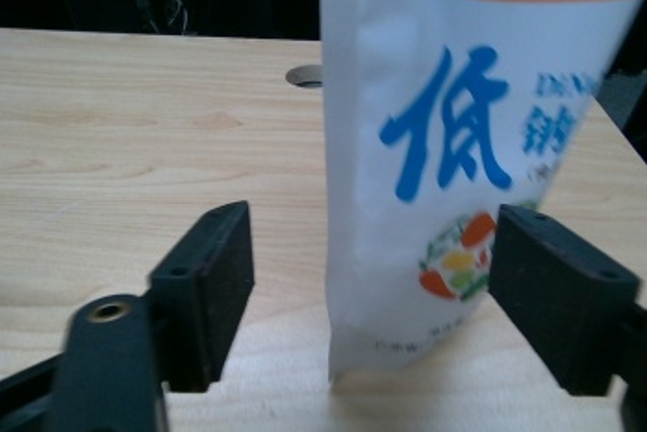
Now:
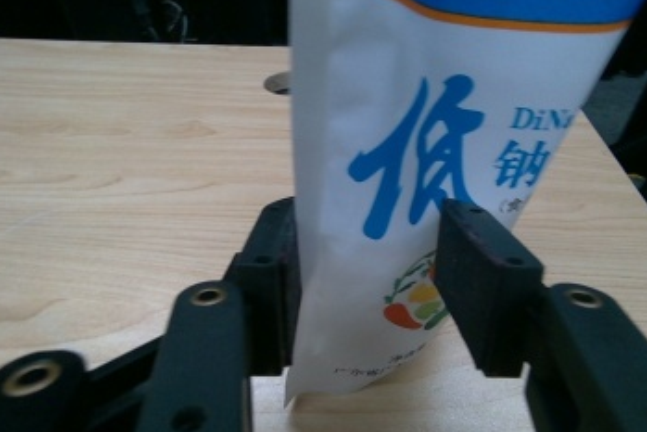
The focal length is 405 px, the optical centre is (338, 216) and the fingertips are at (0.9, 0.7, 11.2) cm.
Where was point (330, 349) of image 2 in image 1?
[369, 321]
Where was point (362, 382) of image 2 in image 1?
[402, 359]
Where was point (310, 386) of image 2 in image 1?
[351, 362]
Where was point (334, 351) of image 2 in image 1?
[373, 323]
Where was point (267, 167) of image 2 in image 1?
[298, 158]
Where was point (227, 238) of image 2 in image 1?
[265, 226]
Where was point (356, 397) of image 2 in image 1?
[397, 375]
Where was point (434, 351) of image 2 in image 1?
[474, 330]
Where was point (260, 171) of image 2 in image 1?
[291, 162]
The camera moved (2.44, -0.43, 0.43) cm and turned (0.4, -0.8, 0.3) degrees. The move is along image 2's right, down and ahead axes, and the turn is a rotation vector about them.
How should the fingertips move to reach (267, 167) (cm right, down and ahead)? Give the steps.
Match in image 1: (298, 158)
Lens distortion: small
With the camera's turn undone = (298, 158) rotated by (-0.4, 0.8, -0.3) degrees = (303, 161)
Shift in x = 303 − 267 = 36 px
Pixels from centre = 303 − 338 = -35 px
Depth = (focal length × move right − pixels from centre × move ahead) ÷ shift = (405 × 2.44 − (-35) × 0.43) ÷ 36 = (988.2 − (-15.05)) ÷ 36 = 1003.25 ÷ 36 = 27.9 cm
Right of the camera = (x − centre x) × depth ÷ focal length = (267 − 338) × 27.9 ÷ 405 = -4.9 cm
Down from the camera = (y − centre y) × depth ÷ focal length = (167 − 216) × 27.9 ÷ 405 = -3.4 cm
Offset = (right, down, depth) − fingertips = (-4.9, -3.4, 27.9) − (0.9, 0.7, 11.2) = (-5.8, -4.1, 16.7) cm
Is that point where the fingertips would close? no
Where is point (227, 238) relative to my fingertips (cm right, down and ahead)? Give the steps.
Match in image 1: (265, 226)
Lens distortion: small
With the camera's turn undone = (265, 226) rotated by (-0.4, 0.8, -0.3) degrees = (271, 229)
Shift in x = 271 − 227 = 44 px
Pixels from centre = 271 − 338 = -67 px
Depth = (focal length × move right − pixels from centre × move ahead) ÷ shift = (405 × 2.44 − (-67) × 0.43) ÷ 44 = (988.2 − (-28.81)) ÷ 44 = 1017.01 ÷ 44 = 23.1 cm
Right of the camera = (x − centre x) × depth ÷ focal length = (227 − 338) × 23.1 ÷ 405 = -6.3 cm
Down from the camera = (y − centre y) × depth ÷ focal length = (238 − 216) × 23.1 ÷ 405 = 1.3 cm
Offset = (right, down, depth) − fingertips = (-6.3, 1.3, 23.1) − (0.9, 0.7, 11.2) = (-7.2, 0.6, 11.9) cm
Is that point where the fingertips would close? no
